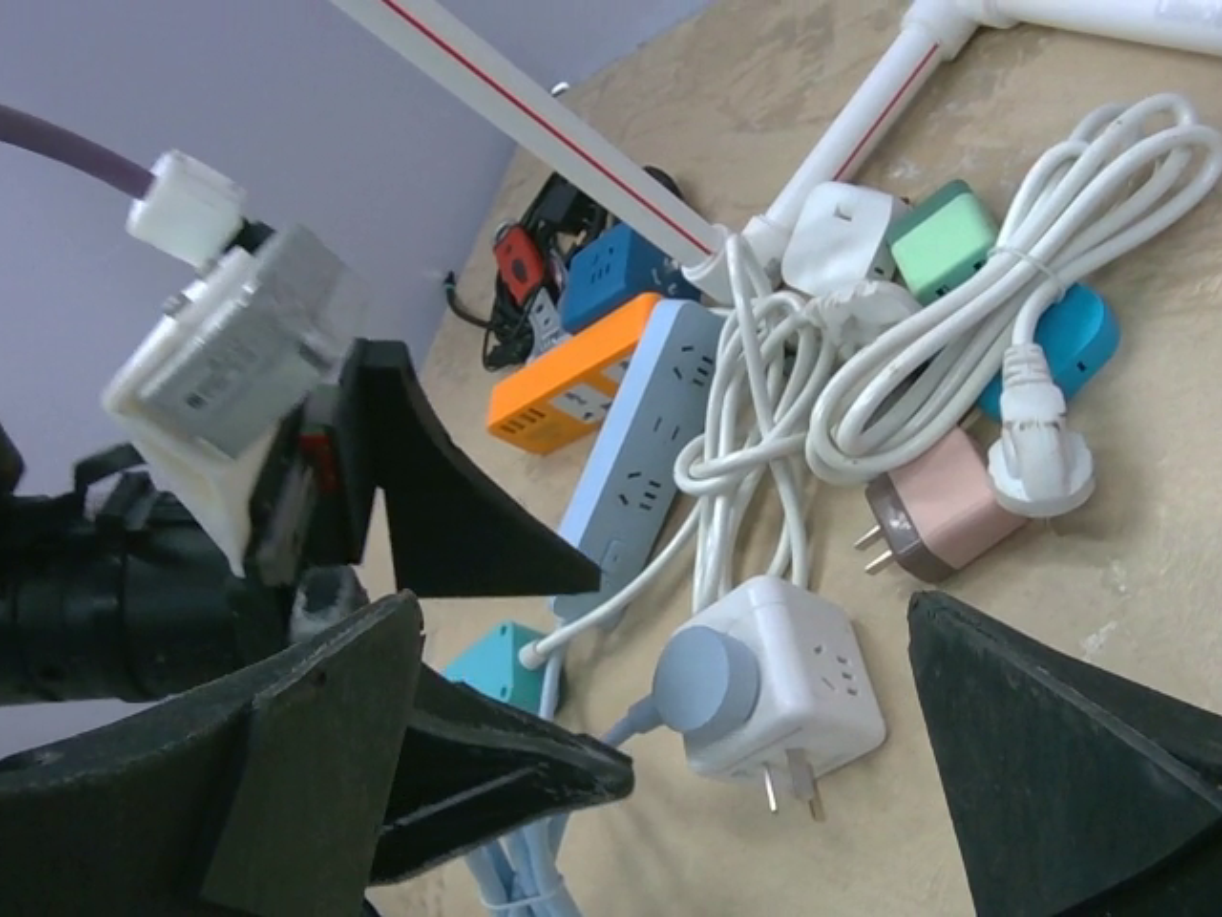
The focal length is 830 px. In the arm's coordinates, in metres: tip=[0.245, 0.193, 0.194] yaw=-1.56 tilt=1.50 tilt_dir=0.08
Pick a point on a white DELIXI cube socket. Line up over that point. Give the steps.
White DELIXI cube socket: pixel (814, 715)
Where the gripper would land: (1087, 811)
Gap right in the image ≈ -0.061 m
Gap up in the image ≈ 0.034 m
Image right, in the arm's axes = (cos(yaw), sin(yaw)) = (cos(-1.56), sin(-1.56)) = (0.011, -1.000)
Image up, in the arm's axes = (-sin(yaw), cos(yaw)) = (1.000, 0.011)
Move = gap right × image right + gap up × image up = -0.061 × (0.011, -1.000) + 0.034 × (1.000, 0.011) = (0.033, 0.061) m
Goal = tip + move = (0.245, 0.193) + (0.033, 0.061) = (0.278, 0.254) m
Distance to move = √(0.033² + 0.061²) = 0.069 m
Lined up to begin with (within 0.02 m)? 0.069 ≥ 0.02, so no
